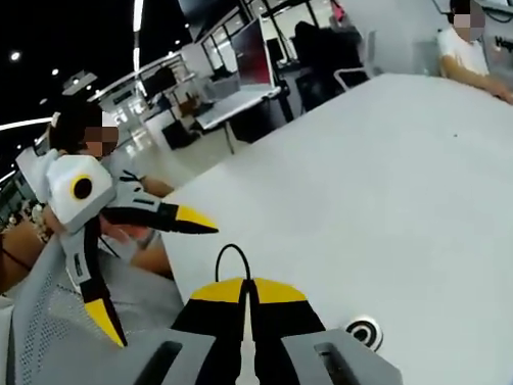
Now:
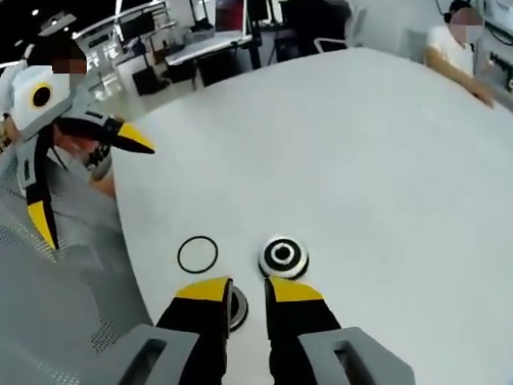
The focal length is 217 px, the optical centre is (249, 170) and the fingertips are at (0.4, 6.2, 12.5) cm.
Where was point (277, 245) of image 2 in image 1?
[355, 328]
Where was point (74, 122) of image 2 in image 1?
[122, 210]
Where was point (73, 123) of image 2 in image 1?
[121, 211]
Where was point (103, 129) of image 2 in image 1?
[157, 214]
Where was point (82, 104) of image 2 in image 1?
[127, 191]
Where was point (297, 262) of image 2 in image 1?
[374, 341]
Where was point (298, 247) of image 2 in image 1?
[374, 326]
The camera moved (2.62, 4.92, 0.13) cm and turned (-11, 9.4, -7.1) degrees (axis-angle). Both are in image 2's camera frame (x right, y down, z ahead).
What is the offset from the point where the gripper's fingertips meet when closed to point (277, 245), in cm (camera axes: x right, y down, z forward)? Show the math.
Match in image 1: (355, 328)
Lens distortion: too large to triangulate
Depth by eye ≈ 17.4 cm
Right of the camera ≈ 2.3 cm
Down from the camera ≈ 6.3 cm
Offset = (right, down, depth) - fingertips = (2.3, 6.3, 17.4) - (0.4, 6.2, 12.5) = (1.9, 0.1, 4.9) cm
Would closing now pinch that exact spot? no
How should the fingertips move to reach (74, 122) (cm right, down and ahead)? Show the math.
Match in image 1: (122, 210)
Lens distortion: too large to triangulate
Depth by eye ≈ 17.7 cm
Right of the camera ≈ -19.4 cm
Down from the camera ≈ -5.4 cm
Offset = (right, down, depth) - fingertips = (-19.4, -5.4, 17.7) - (0.4, 6.2, 12.5) = (-19.8, -11.6, 5.2) cm
Would closing now pinch that exact spot? no
